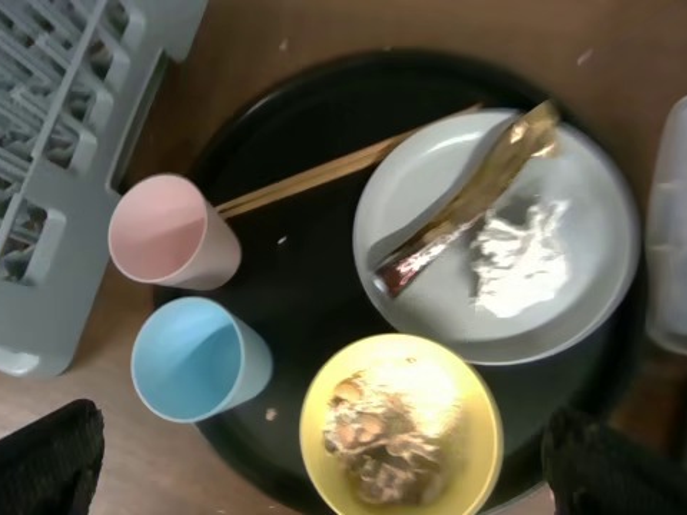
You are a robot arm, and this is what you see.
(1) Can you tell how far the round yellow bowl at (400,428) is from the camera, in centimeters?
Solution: Maybe 31.3 cm.
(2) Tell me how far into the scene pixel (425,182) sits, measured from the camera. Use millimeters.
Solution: Estimated at 373 mm.
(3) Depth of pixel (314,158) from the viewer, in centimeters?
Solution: 40.4 cm or so.
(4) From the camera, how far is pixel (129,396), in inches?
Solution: 14.9 in, roughly.
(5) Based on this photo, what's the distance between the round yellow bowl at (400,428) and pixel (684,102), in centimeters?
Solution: Around 31.2 cm, point to point.
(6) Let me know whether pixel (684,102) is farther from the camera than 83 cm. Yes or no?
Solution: no
